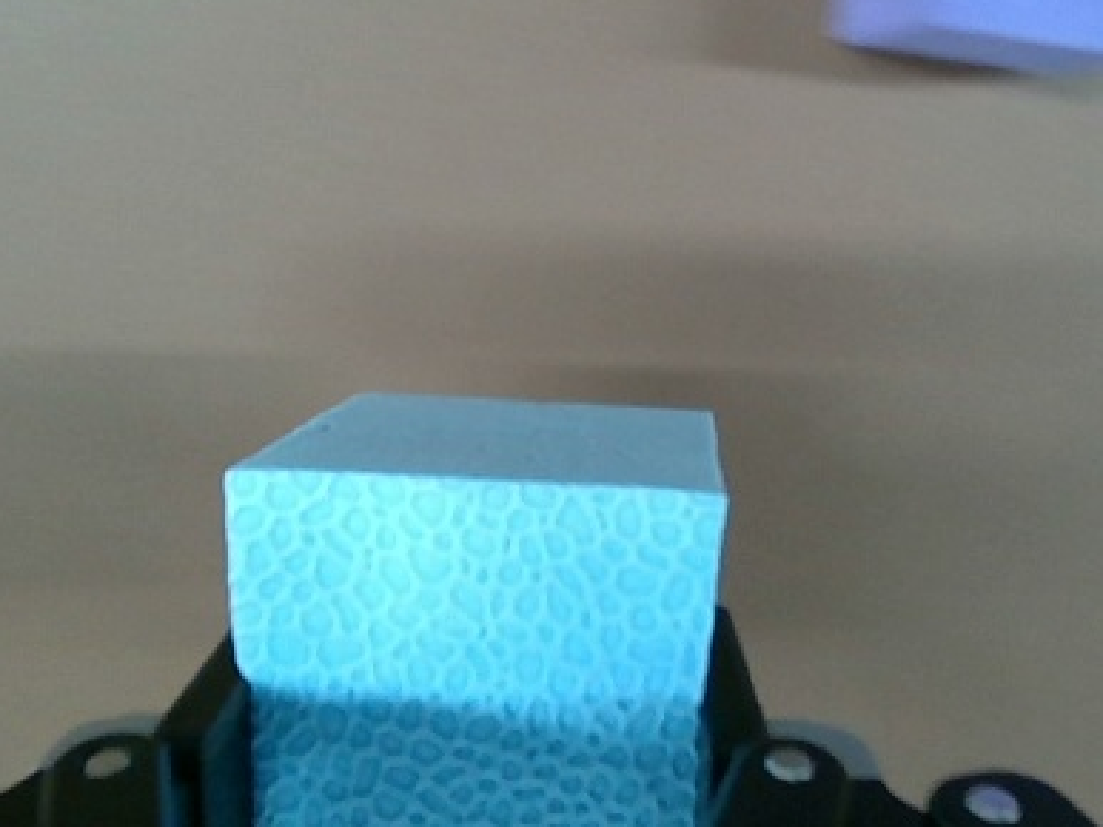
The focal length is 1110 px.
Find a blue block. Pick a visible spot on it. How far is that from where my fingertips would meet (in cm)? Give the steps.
Where the fingertips would meet: pixel (493, 660), depth ≈ 16.4 cm
Blue block: pixel (474, 583), depth ≈ 12.9 cm
Forward = object depth − fingertip depth = 12.9 − 16.4 = -3.5 cm
Right of the fingertips ≈ 0.0 cm
Down from the fingertips ≈ -2.2 cm
Straight-line distance = √(forward² + right² + down²) = √((-3.5)² + 0.0² + (-2.2)²) = 4.1 cm
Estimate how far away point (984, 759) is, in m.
0.323
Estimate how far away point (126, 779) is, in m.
0.111
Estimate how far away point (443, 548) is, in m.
0.129
